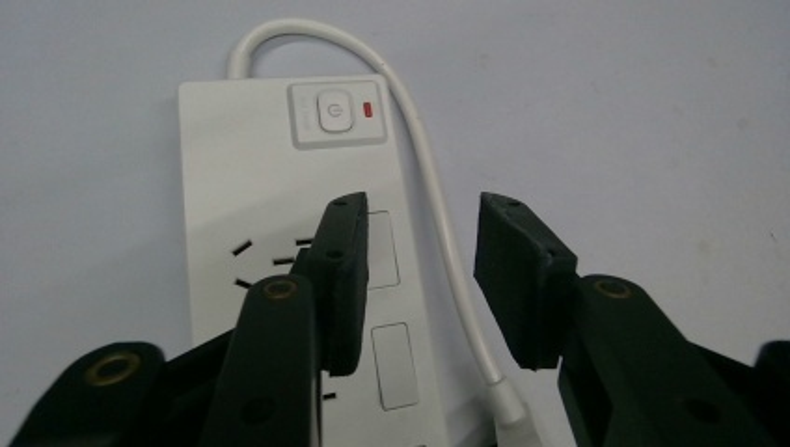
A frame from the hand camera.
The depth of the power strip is 16 cm.
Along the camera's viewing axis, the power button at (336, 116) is 17 cm out.
